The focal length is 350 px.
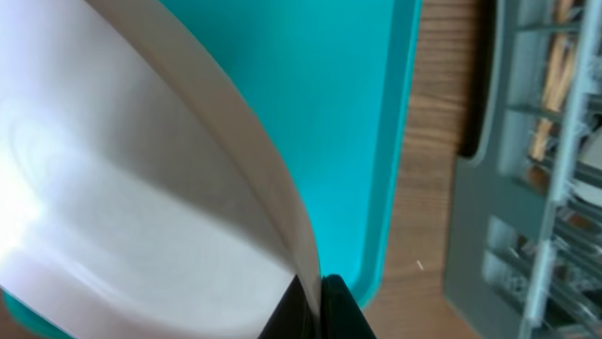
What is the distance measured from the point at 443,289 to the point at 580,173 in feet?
0.560

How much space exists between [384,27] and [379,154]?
0.100 m

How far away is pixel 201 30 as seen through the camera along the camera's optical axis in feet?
0.816

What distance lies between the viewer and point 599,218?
0.286 meters

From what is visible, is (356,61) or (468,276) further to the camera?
(468,276)

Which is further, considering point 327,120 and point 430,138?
point 430,138

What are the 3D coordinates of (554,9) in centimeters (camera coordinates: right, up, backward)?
(16.0, 10.1, -21.0)

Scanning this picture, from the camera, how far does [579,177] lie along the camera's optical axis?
265 mm

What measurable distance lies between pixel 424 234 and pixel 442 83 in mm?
142

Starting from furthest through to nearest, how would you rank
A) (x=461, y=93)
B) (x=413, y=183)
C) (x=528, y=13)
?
(x=413, y=183) → (x=461, y=93) → (x=528, y=13)

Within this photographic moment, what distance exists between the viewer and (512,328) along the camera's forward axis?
0.264 m

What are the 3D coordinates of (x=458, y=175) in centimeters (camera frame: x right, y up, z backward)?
(14.3, -0.5, -31.2)

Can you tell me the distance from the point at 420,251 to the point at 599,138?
179mm

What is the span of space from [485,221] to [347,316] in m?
0.259

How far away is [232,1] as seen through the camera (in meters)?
0.245

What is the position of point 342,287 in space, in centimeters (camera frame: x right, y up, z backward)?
(1.0, -2.8, -8.4)

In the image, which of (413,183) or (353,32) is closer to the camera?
(353,32)

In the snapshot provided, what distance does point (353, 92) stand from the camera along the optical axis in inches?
10.89

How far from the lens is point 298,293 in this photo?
7.9 centimetres

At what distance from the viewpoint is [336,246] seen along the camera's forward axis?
1.049ft

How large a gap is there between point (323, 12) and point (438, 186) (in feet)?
0.596

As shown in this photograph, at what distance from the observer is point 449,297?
0.351 meters

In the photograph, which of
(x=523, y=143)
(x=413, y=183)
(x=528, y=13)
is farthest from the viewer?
(x=413, y=183)
